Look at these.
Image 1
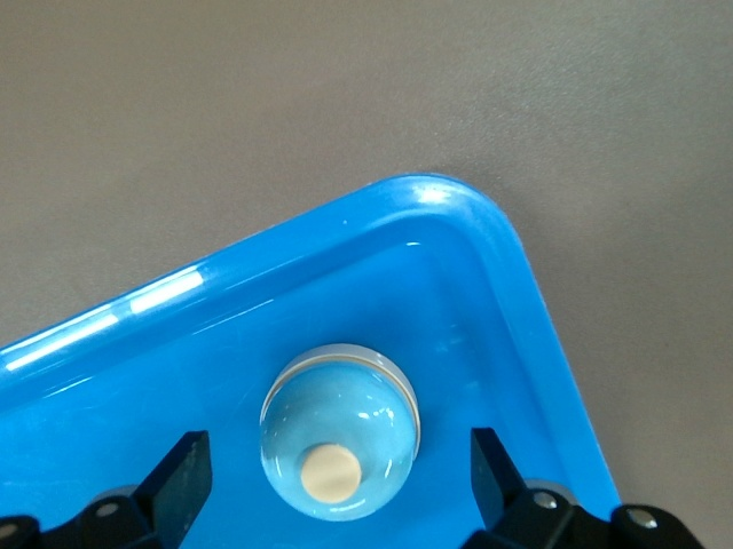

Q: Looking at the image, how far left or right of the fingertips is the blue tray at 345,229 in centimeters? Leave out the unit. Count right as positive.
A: 0.3
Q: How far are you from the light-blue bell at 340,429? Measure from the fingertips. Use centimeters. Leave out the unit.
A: 1.9
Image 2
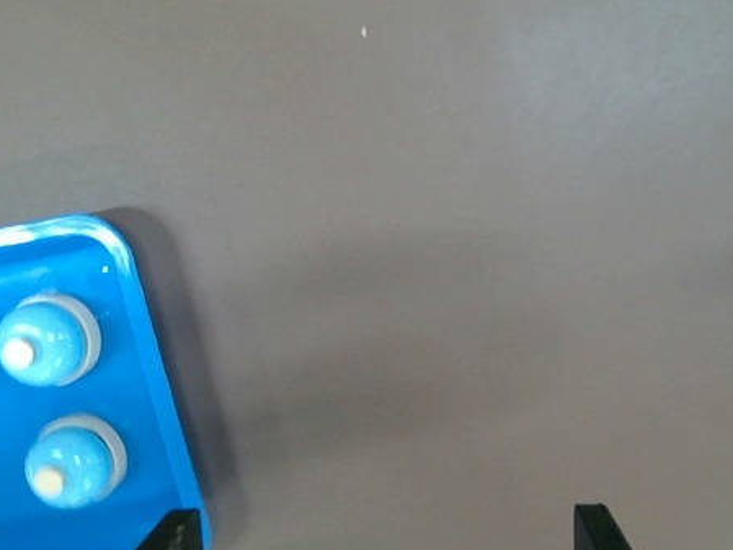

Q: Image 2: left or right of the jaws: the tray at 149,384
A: left
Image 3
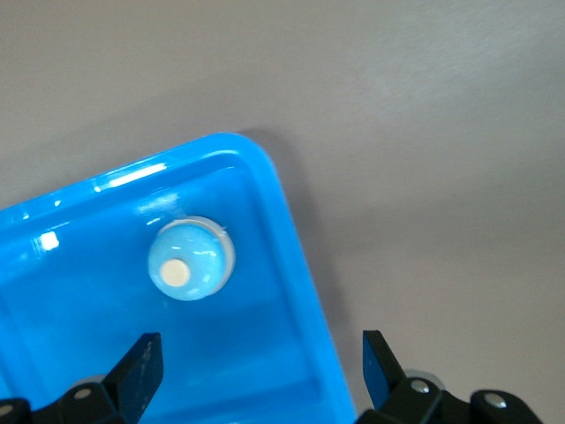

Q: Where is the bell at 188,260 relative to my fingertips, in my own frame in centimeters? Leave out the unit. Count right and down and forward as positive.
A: (-5.5, -1.9, 7.6)
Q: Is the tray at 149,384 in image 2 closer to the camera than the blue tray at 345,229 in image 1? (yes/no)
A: no
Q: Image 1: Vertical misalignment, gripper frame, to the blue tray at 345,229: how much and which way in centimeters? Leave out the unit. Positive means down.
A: -7.7
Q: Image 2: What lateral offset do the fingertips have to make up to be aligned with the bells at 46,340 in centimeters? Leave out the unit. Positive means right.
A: -24.0
